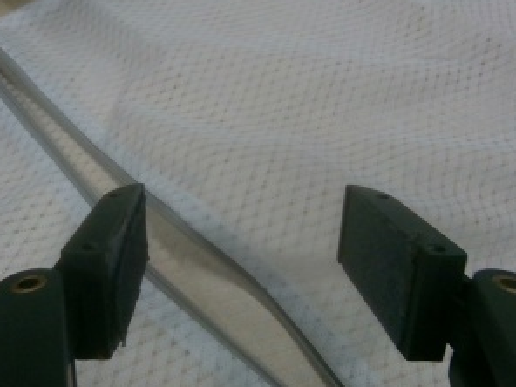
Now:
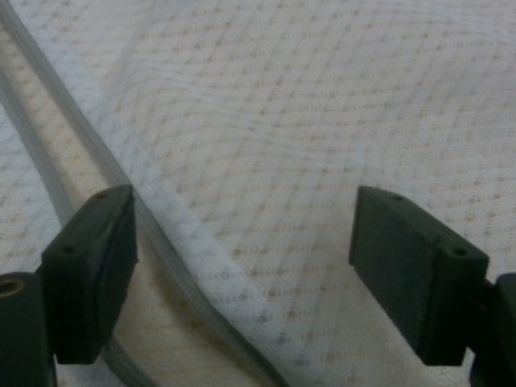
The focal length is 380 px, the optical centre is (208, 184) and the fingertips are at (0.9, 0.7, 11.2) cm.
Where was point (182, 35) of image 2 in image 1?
[151, 87]
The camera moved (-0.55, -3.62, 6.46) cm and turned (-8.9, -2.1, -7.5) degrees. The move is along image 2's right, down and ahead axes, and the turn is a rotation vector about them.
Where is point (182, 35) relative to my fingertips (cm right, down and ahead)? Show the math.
Match in image 1: (151, 87)
Lens distortion: small
With the camera's turn undone = (151, 87) rotated by (8.9, 2.1, 7.5) degrees = (180, 16)
Shift in y = 16 - 35 = -19 px
Pixels from centre = 16 - 184 = -168 px
Depth = (focal length * move down - pixels from centre * move ahead) / shift = (380 * (-3.62) - (-168) * 6.46) / (-19) = (-1375.6 - (-1085.28)) / (-19) = -290.32 / (-19) = 15.3 cm
Right of the camera = (x - centre x) * depth / focal length = (182 - 208) * 15.3 / 380 = -1.0 cm
Down from the camera = (y - centre y) * depth / focal length = (35 - 184) * 15.3 / 380 = -6.0 cm
Offset = (right, down, depth) - fingertips = (-1.0, -6.0, 15.3) - (0.9, 0.7, 11.2) = (-1.9, -6.7, 4.1) cm
Between the fingers? no
